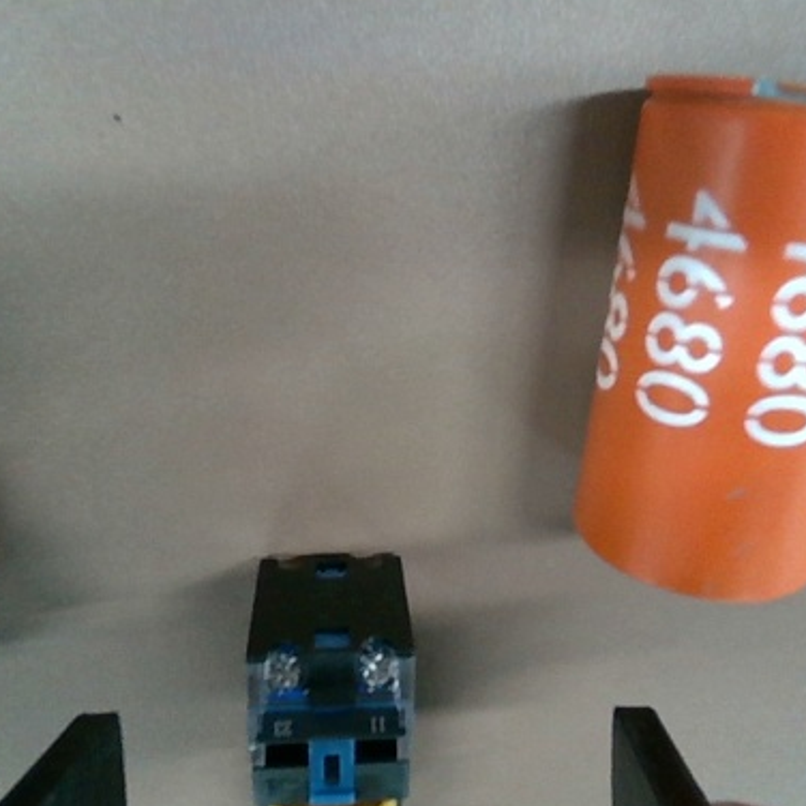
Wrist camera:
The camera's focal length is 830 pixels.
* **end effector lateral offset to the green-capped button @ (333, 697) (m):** 0.006 to the left
